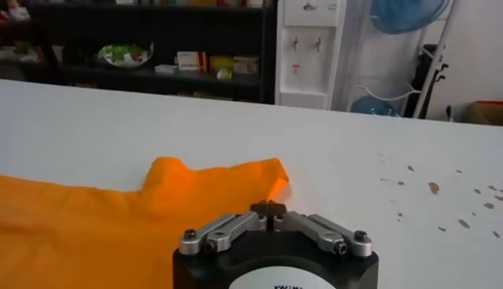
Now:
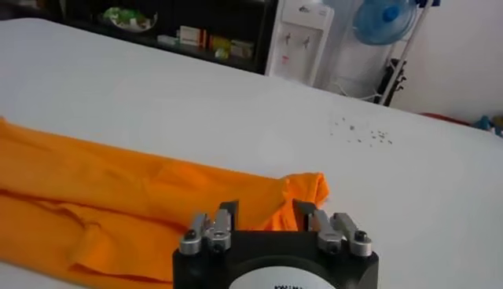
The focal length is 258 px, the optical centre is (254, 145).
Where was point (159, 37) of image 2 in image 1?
[156, 68]
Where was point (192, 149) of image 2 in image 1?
out of view
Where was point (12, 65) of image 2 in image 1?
out of view
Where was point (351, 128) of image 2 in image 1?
[433, 189]
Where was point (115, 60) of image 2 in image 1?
[35, 120]
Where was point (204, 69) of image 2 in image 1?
[169, 110]
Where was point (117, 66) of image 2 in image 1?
[32, 130]
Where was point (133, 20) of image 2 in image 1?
[127, 55]
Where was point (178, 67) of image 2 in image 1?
[129, 113]
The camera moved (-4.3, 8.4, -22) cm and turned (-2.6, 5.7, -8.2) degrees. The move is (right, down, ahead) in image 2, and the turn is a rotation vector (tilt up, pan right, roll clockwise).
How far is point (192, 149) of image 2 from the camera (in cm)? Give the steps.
Match in image 1: out of view, so can't triangulate
Estimated depth ≈ 35.5 cm
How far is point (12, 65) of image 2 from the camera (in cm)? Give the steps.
Match in image 1: out of view, so can't triangulate
Estimated depth ≈ 46.6 cm
